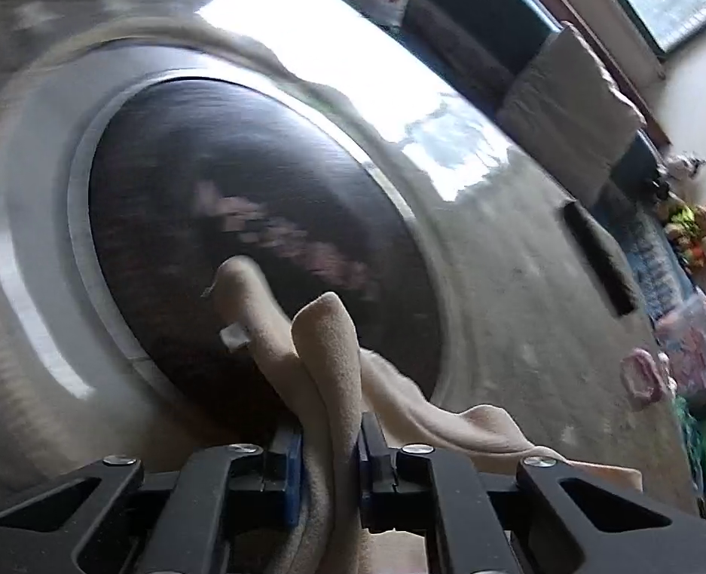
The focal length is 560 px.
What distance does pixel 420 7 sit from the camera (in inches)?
66.87

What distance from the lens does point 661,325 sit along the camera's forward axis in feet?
6.239

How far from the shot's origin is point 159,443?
18.9 centimetres

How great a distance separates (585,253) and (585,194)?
1572 mm

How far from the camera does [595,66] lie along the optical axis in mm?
1811

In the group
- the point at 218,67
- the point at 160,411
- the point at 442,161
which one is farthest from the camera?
the point at 442,161

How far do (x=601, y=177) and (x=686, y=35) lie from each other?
1.415 meters

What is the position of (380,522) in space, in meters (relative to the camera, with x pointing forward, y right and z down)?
(0.104, 0.006, 0.046)

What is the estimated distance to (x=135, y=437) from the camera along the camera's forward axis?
0.183m

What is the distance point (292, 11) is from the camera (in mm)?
433

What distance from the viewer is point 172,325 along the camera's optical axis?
219 millimetres

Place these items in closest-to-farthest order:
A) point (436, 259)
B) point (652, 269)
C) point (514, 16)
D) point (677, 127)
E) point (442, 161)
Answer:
point (436, 259)
point (442, 161)
point (514, 16)
point (652, 269)
point (677, 127)

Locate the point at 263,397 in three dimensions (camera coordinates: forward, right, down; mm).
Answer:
(230, -37, 46)

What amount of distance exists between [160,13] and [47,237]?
190mm

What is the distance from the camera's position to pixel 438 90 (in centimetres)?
56.9

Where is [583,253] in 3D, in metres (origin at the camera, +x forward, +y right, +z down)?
(0.655, 0.286, -0.041)

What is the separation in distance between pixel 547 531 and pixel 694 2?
336.7cm

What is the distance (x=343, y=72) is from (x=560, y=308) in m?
0.291

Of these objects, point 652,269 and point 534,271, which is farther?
point 652,269

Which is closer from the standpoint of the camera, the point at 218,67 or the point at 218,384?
the point at 218,384

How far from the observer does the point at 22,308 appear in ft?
0.573

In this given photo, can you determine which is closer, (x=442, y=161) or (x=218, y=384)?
(x=218, y=384)
